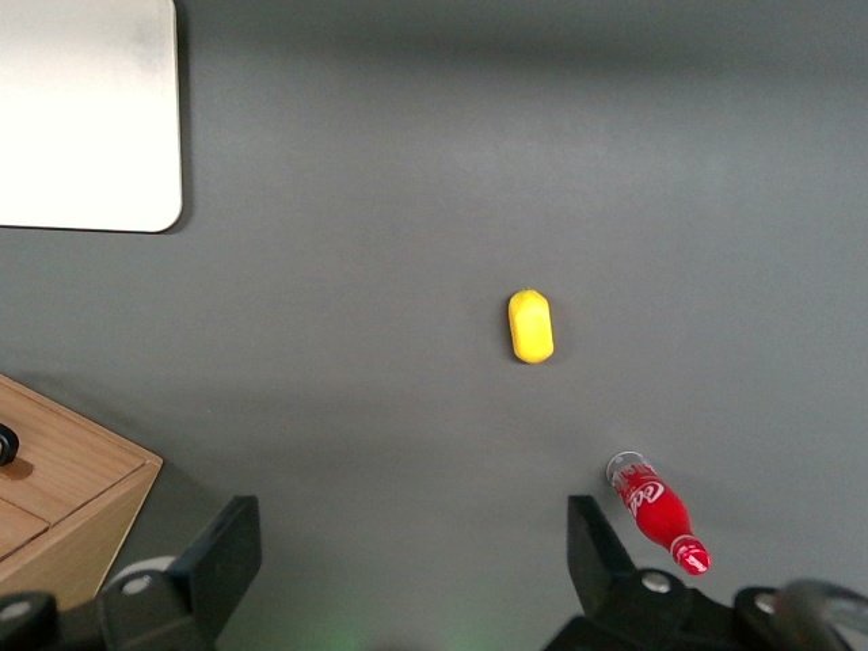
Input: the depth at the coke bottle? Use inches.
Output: 20.1 in.
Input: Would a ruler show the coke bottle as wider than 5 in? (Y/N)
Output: N.
